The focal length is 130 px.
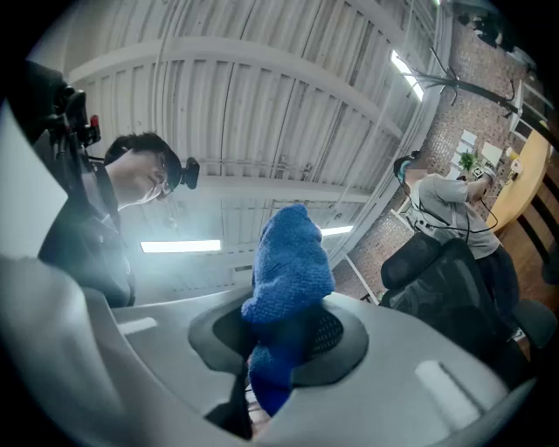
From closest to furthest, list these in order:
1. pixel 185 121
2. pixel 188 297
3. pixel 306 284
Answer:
pixel 306 284
pixel 185 121
pixel 188 297

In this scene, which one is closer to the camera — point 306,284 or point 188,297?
point 306,284

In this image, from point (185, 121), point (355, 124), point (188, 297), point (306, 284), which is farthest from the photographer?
point (188, 297)

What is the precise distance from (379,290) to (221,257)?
160.25 inches

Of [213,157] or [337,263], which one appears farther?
[337,263]

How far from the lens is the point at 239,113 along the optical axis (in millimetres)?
1229

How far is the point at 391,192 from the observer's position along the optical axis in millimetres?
2419

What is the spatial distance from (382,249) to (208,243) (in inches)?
144.09

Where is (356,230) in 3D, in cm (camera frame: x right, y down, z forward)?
(208.4, 25.7, 342.6)

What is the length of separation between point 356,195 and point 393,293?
228.9 cm

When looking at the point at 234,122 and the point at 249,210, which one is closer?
the point at 234,122

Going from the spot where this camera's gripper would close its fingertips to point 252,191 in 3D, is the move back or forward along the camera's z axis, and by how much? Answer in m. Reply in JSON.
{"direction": "forward", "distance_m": 1.542}

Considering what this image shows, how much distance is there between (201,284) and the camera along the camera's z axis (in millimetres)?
3238

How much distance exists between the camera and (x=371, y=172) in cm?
252.0

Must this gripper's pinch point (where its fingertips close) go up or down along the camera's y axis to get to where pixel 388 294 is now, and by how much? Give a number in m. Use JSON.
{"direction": "down", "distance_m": 0.335}

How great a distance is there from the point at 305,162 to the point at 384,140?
186.4cm

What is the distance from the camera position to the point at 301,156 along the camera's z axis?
185.8 cm

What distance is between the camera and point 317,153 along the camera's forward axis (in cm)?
189.3

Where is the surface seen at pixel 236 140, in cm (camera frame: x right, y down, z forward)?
(-57.5, -99.2, 144.1)

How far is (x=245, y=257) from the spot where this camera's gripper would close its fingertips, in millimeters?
3049

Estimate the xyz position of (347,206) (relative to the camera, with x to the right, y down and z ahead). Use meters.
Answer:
(1.560, -0.350, 2.998)

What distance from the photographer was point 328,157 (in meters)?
2.004

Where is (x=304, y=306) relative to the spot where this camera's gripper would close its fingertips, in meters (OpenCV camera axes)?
(0.019, -0.006, -0.041)

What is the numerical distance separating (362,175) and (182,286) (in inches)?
214.82

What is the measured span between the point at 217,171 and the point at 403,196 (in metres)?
3.496

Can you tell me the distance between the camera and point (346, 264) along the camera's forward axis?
12.822 ft

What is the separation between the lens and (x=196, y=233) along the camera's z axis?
83.33 inches
